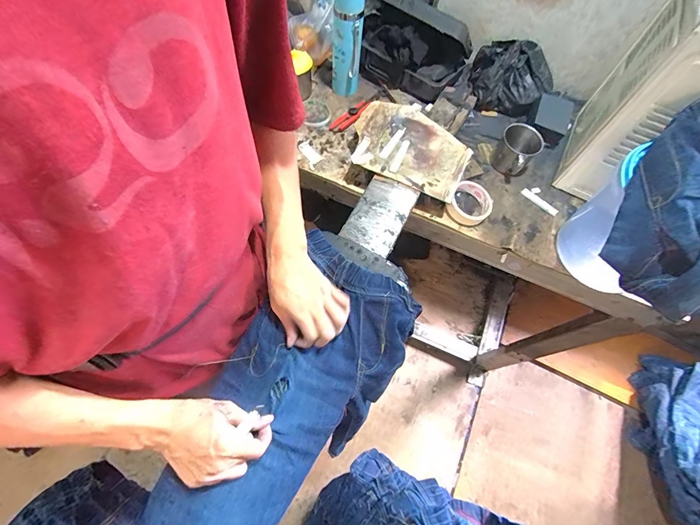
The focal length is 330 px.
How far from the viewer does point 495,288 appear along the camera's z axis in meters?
1.458

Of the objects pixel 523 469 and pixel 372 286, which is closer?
pixel 372 286

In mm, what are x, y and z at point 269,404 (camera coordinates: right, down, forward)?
(-113, 199, 459)

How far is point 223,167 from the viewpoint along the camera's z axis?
0.969 ft

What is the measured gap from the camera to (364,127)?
693 mm

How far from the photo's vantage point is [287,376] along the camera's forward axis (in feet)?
1.540

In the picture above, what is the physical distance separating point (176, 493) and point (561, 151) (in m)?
0.974

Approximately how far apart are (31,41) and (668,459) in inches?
72.39

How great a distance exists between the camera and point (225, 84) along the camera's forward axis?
0.270 m

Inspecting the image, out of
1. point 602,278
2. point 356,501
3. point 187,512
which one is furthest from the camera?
point 356,501

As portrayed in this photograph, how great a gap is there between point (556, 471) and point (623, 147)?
1.235 metres

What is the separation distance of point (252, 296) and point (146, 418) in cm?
18.8

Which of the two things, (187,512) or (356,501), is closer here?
(187,512)

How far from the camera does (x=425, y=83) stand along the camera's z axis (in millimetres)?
774

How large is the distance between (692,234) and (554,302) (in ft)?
3.340

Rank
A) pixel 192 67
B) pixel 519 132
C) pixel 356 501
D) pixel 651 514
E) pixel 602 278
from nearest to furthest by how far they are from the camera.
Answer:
pixel 192 67 < pixel 602 278 < pixel 519 132 < pixel 356 501 < pixel 651 514

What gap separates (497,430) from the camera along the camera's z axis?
129.1cm

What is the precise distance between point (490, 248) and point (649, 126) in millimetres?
333

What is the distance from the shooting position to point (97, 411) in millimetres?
348

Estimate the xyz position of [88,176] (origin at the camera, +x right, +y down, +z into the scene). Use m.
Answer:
(-0.149, -0.049, 0.187)

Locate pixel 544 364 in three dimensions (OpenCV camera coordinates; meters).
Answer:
(0.836, 0.438, 1.406)

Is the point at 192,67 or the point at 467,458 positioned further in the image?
the point at 467,458

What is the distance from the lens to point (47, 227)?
200 millimetres
